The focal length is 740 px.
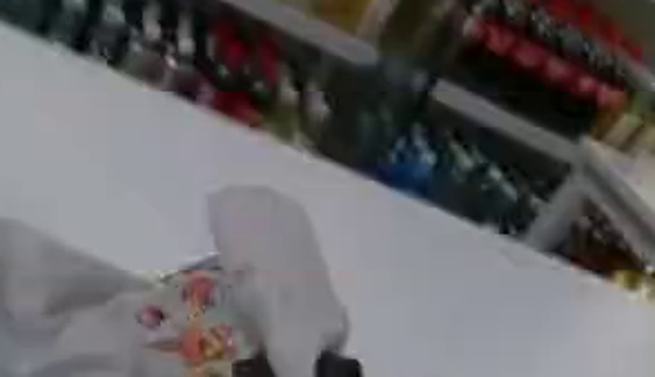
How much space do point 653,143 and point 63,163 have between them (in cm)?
147.1

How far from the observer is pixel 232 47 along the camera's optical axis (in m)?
1.39

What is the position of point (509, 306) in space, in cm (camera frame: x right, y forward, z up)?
(14.1, 59.9, -9.4)

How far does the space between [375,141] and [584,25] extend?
1.700 ft

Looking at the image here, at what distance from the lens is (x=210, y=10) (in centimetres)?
146.0

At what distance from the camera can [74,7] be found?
4.104 feet

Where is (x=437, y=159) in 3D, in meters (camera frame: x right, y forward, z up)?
(0.225, 1.574, 0.060)

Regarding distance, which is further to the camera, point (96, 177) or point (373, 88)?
point (373, 88)

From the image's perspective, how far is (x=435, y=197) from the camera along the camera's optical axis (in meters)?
1.58

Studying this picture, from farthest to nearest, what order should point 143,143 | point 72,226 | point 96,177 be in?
point 143,143, point 96,177, point 72,226

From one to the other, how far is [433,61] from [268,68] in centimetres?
30.7

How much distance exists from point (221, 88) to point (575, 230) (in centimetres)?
88.8

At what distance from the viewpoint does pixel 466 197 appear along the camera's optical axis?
159.3 centimetres

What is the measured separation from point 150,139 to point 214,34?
0.93 m

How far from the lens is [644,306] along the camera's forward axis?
0.78 meters

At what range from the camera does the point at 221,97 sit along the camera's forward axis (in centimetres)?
136.9

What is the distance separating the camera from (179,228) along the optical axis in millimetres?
440

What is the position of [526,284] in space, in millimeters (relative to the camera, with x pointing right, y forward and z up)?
(170, 659, -83)

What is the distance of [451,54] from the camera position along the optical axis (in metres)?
1.29

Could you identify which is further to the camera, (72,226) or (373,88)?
(373,88)

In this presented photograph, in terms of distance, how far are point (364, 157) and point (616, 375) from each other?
839 mm

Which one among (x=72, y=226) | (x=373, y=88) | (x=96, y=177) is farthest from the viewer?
(x=373, y=88)
